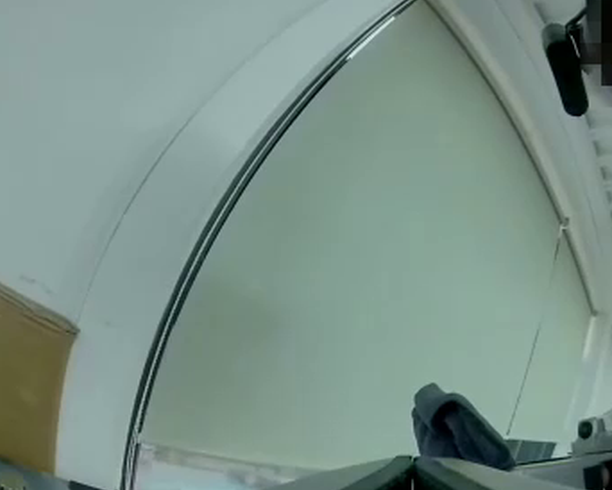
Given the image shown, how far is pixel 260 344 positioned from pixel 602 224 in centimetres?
290.4

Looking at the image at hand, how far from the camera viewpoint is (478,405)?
898 mm

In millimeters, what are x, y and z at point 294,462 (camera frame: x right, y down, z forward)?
(-74, 554, 588)

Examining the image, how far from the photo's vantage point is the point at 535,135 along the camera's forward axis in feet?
4.436

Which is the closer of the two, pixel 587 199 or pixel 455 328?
pixel 455 328

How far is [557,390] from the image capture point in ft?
4.412

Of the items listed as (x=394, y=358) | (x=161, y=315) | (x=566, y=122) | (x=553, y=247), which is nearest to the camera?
(x=161, y=315)

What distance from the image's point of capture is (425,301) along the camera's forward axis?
0.854 metres

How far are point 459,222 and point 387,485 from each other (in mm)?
1110

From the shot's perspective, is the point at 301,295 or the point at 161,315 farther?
the point at 301,295

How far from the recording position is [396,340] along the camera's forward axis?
780mm

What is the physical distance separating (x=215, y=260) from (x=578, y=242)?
272.5 cm

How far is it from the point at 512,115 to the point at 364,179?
1303 millimetres

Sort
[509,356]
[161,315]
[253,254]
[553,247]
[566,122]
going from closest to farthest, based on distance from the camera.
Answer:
1. [161,315]
2. [253,254]
3. [509,356]
4. [566,122]
5. [553,247]

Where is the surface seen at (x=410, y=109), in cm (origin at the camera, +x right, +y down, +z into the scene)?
(34.8, -52.3, 96.4)

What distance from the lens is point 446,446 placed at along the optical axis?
0.129 metres

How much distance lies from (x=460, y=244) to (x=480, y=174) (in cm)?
40.8

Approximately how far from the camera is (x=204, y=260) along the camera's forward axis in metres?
0.626

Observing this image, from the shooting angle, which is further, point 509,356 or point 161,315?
point 509,356

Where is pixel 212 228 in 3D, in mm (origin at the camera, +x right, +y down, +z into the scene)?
(-206, -41, 641)

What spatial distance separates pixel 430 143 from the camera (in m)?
0.982

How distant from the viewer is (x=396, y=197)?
0.870 meters

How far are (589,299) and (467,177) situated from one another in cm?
270.4
